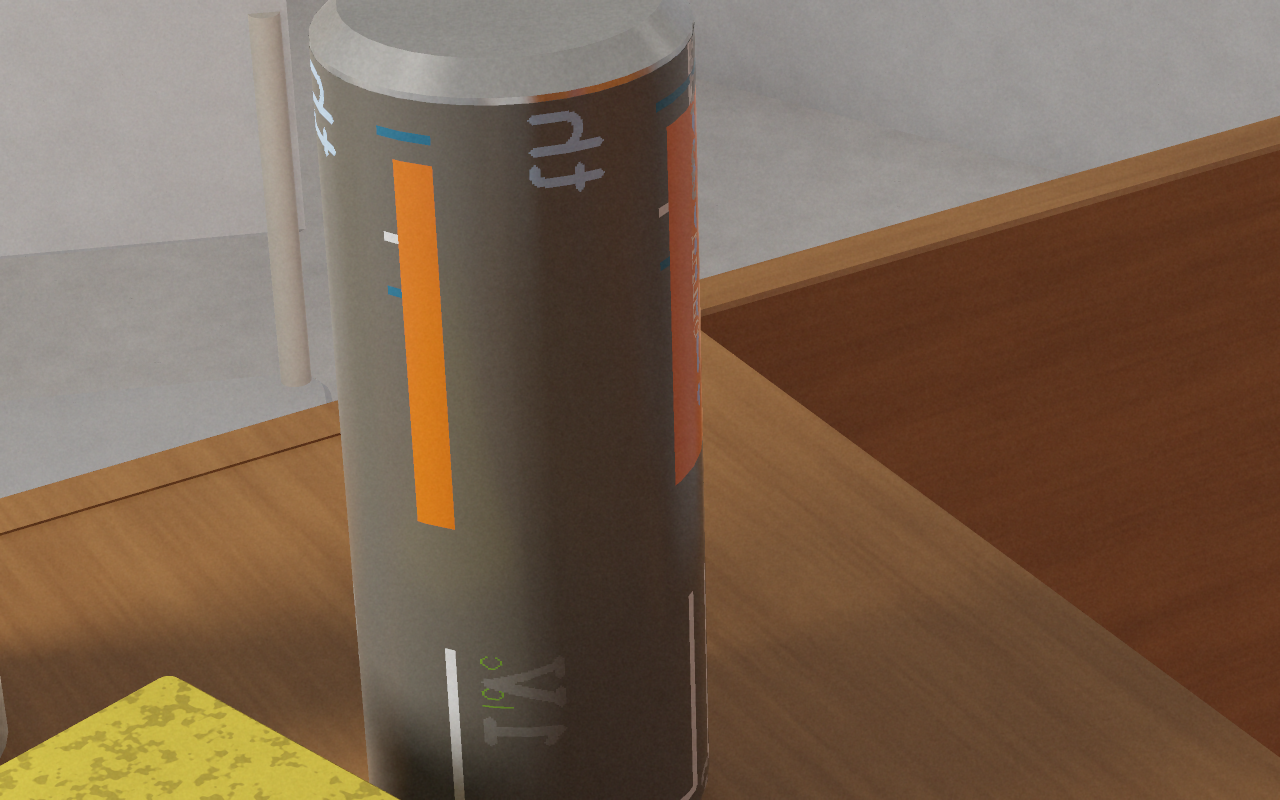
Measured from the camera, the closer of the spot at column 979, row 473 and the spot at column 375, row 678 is the spot at column 375, row 678.
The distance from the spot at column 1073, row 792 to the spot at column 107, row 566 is 17.8 cm.
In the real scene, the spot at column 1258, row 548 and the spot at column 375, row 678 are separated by 34.2 cm, point to point.
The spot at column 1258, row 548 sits 76.5 cm from the camera.
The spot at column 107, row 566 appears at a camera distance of 56.9 cm.
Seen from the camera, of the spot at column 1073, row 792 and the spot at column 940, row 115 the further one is the spot at column 940, row 115.
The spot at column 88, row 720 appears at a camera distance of 46.1 cm.
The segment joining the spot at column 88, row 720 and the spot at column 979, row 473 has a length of 29.3 cm.
